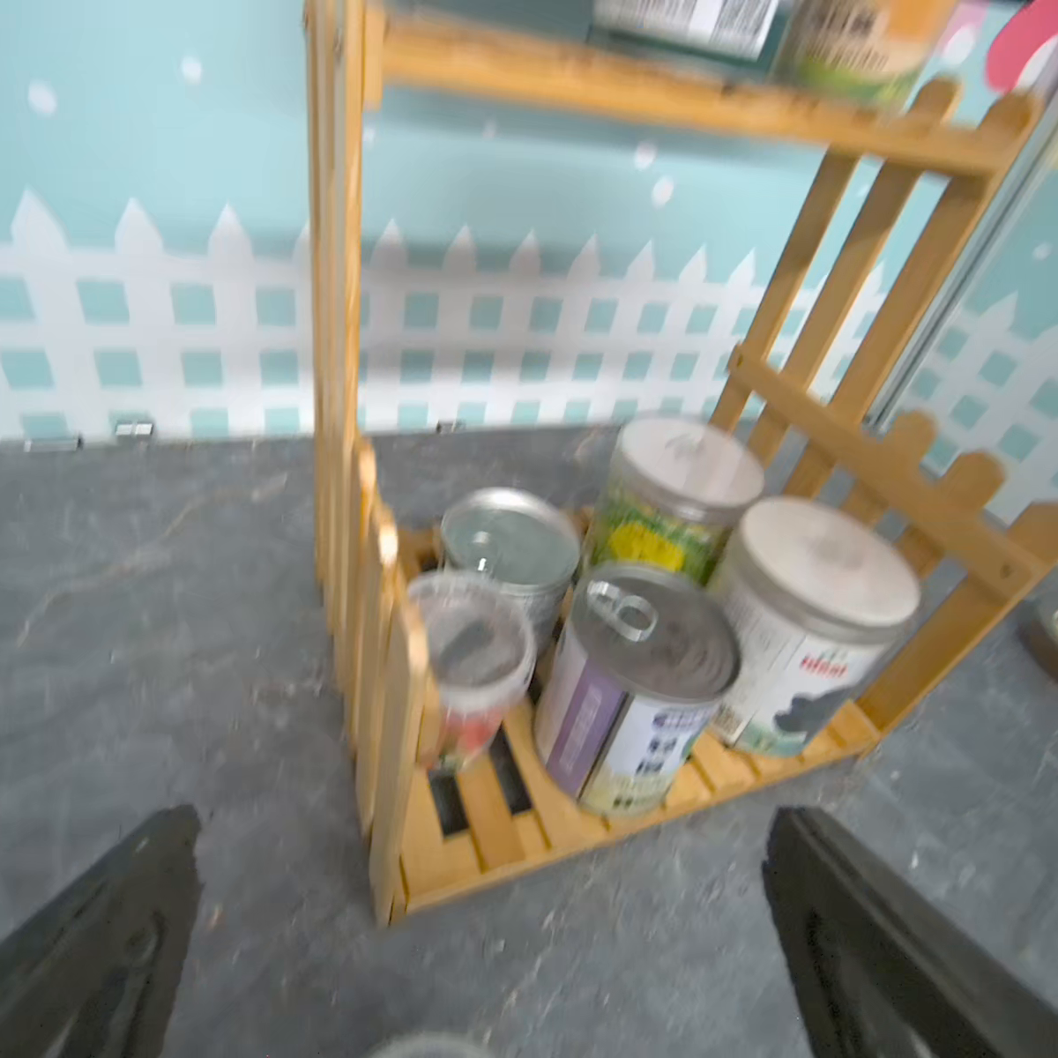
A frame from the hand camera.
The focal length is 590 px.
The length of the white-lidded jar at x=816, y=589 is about 0.125 m.
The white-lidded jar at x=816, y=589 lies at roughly 0.262 m from the camera.
